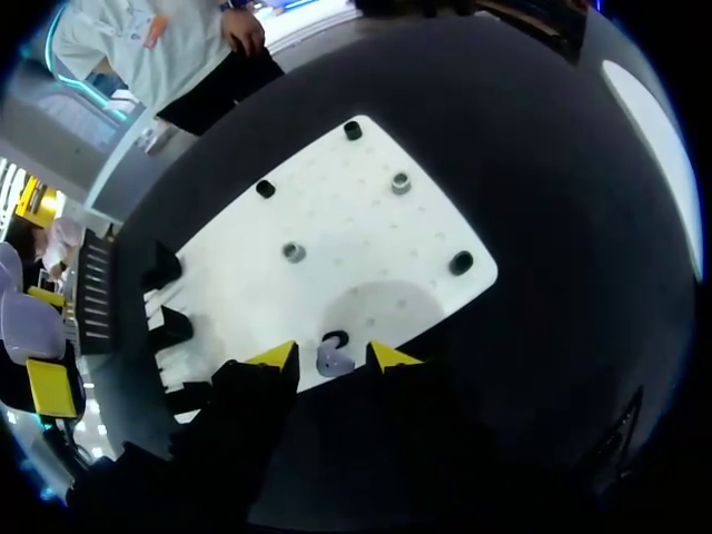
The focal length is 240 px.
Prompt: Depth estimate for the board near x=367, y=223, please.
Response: 14.0 centimetres.

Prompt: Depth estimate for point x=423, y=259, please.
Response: 12.4 centimetres.

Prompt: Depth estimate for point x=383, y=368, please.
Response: 8.6 centimetres.

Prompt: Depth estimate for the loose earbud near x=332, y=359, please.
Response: 9.8 centimetres.

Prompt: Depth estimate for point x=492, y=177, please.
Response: 12.8 centimetres.

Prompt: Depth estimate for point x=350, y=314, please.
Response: 12.9 centimetres.

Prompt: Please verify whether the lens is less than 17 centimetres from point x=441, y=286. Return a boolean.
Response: True

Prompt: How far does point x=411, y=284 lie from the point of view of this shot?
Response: 12.3 centimetres.

